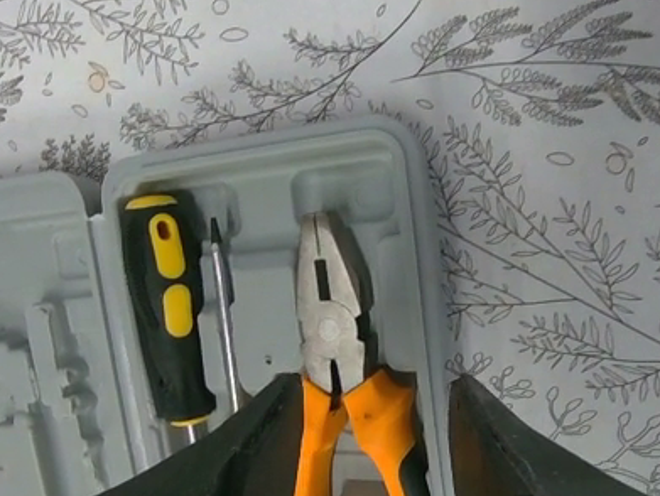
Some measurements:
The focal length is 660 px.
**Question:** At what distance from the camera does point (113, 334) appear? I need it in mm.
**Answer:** 255 mm

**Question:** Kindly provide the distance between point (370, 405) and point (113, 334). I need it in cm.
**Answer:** 10.6 cm

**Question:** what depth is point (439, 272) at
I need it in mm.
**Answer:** 209 mm

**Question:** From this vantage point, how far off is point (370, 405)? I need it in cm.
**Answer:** 20.9 cm

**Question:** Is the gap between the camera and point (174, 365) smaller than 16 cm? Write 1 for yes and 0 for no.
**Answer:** 0

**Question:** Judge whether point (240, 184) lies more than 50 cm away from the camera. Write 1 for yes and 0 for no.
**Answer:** 0

